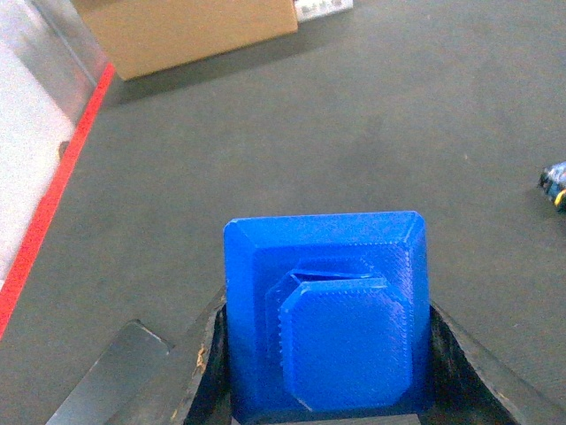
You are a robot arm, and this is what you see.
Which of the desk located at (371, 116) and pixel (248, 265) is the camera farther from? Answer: The desk located at (371, 116).
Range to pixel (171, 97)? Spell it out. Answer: Seven hundred ninety-eight millimetres.
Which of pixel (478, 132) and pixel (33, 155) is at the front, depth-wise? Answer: Pixel (478, 132).
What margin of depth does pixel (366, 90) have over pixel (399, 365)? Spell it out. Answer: Five hundred sixty-seven millimetres.
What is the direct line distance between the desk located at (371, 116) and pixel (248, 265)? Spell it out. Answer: Five hundred sixty-seven millimetres.
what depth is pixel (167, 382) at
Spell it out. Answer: Sixty-five millimetres.
